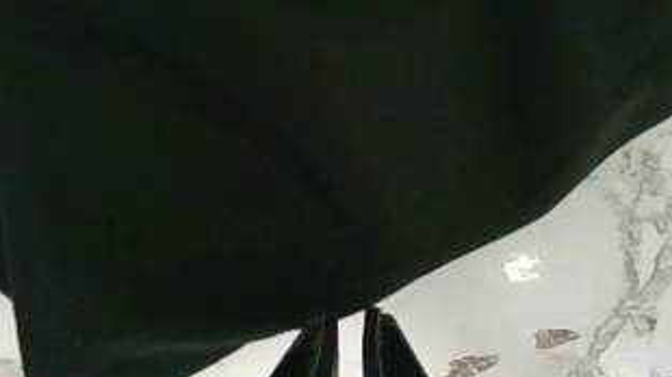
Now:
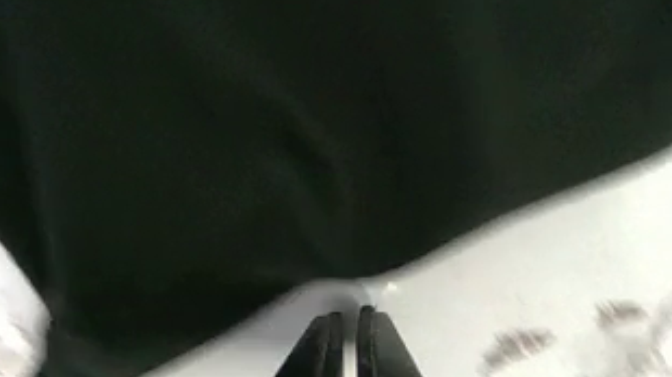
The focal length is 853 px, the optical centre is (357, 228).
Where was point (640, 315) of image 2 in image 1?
[575, 337]
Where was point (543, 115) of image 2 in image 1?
[427, 190]
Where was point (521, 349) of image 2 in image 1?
[471, 370]
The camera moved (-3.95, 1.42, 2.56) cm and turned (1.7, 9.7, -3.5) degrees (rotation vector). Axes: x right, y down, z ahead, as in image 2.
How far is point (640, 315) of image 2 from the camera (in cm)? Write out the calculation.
Same point in image 1: (575, 337)
Lens distortion: small
With the camera's turn undone = (575, 337) rotated by (-1.7, -9.7, 3.5) degrees = (419, 368)
Shift in x = 419 − 640 = -221 px
Pixels from centre = 419 − 357 = 62 px
Depth = (focal length × move right − pixels from centre × move ahead) / shift = (853 × (-3.95) − 62 × 2.56) / (-221) = (-3369.35 − 158.72) / (-221) = -3528.07 / (-221) = 16.0 cm
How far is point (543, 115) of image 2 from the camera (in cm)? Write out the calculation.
Same point in image 1: (427, 190)
Lens distortion: small
With the camera's turn undone = (427, 190) rotated by (-1.7, -9.7, 3.5) degrees = (284, 215)
Shift in x = 284 − 543 = -259 px
Pixels from centre = 284 − 357 = -73 px
Depth = (focal length × move right − pixels from centre × move ahead) / shift = (853 × (-3.95) − (-73) × 2.56) / (-259) = (-3369.35 − (-186.88)) / (-259) = -3182.47 / (-259) = 12.3 cm
